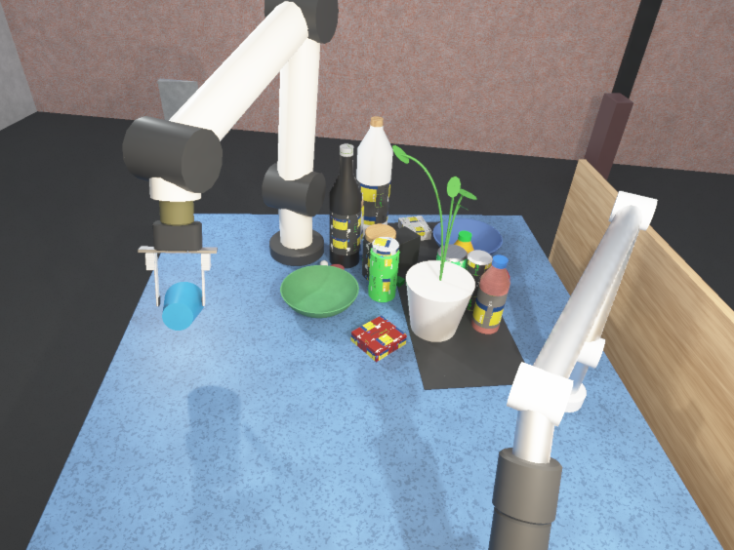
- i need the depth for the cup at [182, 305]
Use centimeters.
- The cup at [182, 305] is at a depth of 88.3 cm.
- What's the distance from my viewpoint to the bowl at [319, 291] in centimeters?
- In this image, the depth of the bowl at [319, 291] is roughly 119.1 cm.
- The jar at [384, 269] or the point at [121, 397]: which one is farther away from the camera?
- Seen from the camera, of the jar at [384, 269] and the point at [121, 397] the further one is the jar at [384, 269].
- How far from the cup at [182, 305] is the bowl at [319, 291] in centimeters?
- The bowl at [319, 291] and the cup at [182, 305] are 37.2 cm apart.
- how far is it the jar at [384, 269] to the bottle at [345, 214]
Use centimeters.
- The distance from the jar at [384, 269] to the bottle at [345, 214] is 17.0 cm.
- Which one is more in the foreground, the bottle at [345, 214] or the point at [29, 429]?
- Weighing the bottle at [345, 214] against the point at [29, 429] for camera distance, the nearer is the bottle at [345, 214].
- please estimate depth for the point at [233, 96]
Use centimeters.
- The depth of the point at [233, 96] is 88.4 cm.
